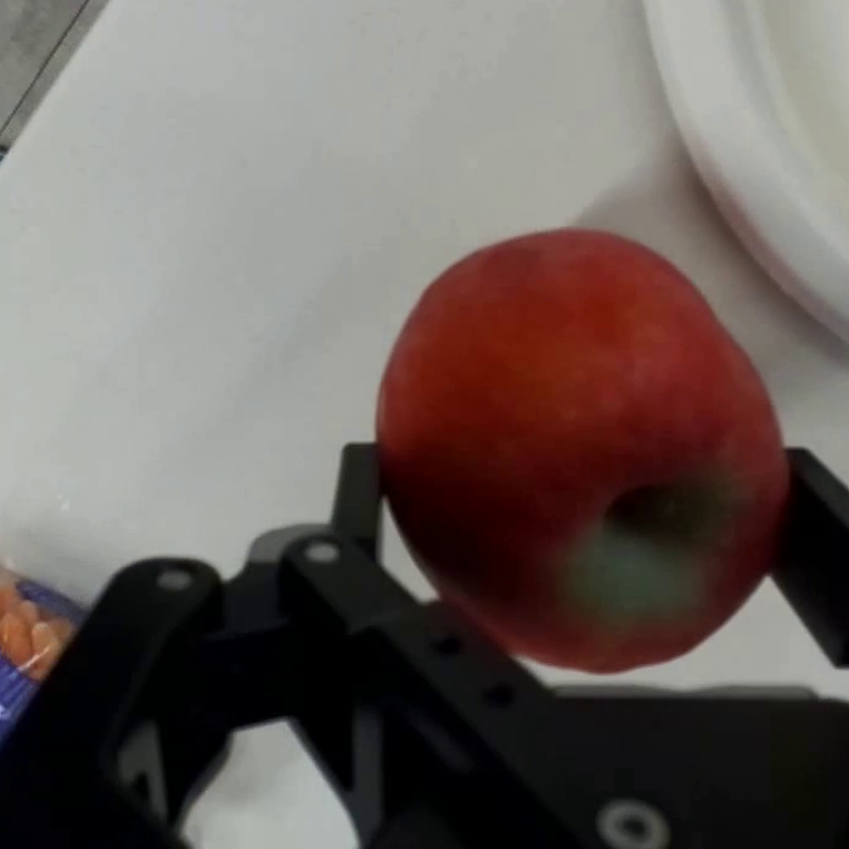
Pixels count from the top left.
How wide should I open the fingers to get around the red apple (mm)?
~57 millimetres.

